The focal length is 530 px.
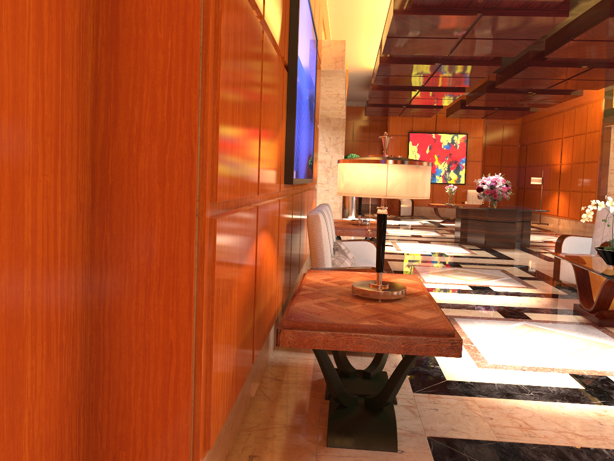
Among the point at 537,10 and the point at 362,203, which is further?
the point at 362,203

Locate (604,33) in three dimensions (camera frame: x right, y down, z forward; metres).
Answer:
(4.06, -2.39, 7.25)

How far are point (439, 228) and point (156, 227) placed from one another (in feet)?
41.7

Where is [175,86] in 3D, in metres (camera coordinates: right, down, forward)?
(-0.39, -0.37, 1.58)

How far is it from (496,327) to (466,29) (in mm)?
4632

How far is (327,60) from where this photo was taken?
7.64 metres

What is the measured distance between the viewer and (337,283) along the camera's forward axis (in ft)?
9.62

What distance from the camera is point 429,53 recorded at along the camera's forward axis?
873cm

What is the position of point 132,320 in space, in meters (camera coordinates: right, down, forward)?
(-0.54, 0.34, 1.63)

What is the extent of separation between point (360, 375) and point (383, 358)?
16 centimetres

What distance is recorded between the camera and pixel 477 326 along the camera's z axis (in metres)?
4.41

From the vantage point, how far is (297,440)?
238 centimetres

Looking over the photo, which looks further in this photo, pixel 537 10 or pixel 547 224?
pixel 547 224

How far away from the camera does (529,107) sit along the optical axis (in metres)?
14.2

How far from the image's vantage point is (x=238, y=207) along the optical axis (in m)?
2.12

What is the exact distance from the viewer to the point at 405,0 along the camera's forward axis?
265 inches

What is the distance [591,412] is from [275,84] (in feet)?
7.90

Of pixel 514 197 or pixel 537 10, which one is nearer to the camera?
pixel 537 10

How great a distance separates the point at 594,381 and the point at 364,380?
1.50m

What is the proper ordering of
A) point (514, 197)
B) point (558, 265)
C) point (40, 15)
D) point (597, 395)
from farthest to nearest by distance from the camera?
point (514, 197) → point (558, 265) → point (597, 395) → point (40, 15)

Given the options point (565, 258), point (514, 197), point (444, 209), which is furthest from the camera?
point (514, 197)

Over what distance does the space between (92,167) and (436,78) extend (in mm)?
10049

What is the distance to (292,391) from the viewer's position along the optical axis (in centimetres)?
293
